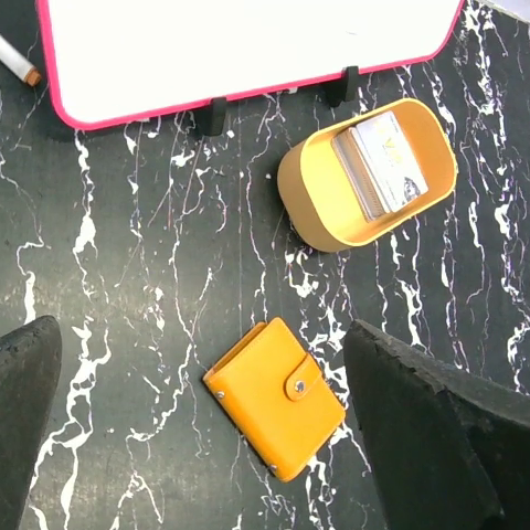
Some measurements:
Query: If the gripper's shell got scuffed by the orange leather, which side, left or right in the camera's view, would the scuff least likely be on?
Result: Left
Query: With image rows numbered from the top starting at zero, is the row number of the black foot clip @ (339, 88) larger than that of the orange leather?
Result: No
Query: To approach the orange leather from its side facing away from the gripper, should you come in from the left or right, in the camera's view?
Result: Right
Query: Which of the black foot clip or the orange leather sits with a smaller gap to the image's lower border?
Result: The orange leather
